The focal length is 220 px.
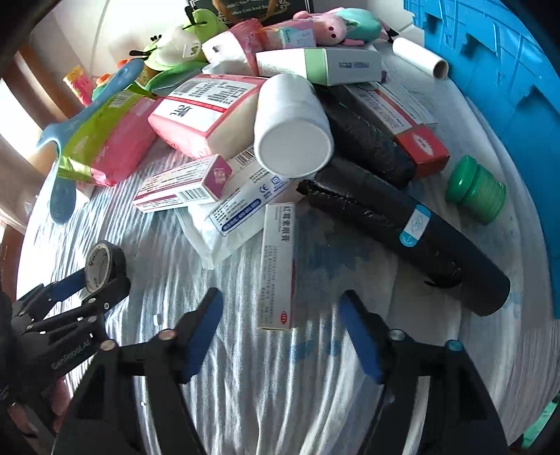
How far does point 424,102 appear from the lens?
17.7 centimetres

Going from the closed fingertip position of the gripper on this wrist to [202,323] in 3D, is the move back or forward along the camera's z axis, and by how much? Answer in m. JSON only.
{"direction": "back", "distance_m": 0.045}

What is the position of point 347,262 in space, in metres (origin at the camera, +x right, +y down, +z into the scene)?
(0.042, 0.016, 0.128)

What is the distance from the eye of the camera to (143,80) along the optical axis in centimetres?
24.9

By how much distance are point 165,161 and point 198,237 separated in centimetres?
12.3

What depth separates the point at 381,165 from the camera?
126 millimetres

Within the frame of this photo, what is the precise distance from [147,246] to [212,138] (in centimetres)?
10.6

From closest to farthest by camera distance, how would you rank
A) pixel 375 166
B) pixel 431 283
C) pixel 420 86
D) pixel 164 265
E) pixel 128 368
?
pixel 128 368, pixel 431 283, pixel 375 166, pixel 164 265, pixel 420 86

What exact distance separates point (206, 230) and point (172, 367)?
0.305ft

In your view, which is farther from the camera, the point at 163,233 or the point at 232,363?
the point at 163,233

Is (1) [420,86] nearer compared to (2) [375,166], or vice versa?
(2) [375,166]

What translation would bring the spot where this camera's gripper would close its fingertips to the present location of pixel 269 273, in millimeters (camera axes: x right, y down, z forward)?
(-7, -17, -16)

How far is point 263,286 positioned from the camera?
0.367 feet

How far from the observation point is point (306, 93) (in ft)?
0.35

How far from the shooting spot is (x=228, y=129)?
0.14 metres

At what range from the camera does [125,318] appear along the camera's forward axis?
138 mm

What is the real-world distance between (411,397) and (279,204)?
11.5cm

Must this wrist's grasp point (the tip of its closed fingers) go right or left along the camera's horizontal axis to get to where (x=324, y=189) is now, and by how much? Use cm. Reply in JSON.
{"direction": "right", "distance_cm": 2.5}

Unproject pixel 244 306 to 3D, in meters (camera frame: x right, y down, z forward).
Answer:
(-0.022, 0.044, 0.129)

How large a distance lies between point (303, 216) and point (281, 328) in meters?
0.07

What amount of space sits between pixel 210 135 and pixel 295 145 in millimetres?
69

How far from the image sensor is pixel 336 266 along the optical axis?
12.9 cm

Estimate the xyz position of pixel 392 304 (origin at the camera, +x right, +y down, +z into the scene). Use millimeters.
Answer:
(68, 41, 113)

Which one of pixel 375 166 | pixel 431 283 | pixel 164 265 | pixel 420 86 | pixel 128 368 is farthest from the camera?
pixel 420 86

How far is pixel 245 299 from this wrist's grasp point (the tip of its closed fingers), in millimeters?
23

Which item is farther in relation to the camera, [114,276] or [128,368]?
[114,276]

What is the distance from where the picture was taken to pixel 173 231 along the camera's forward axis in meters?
0.16
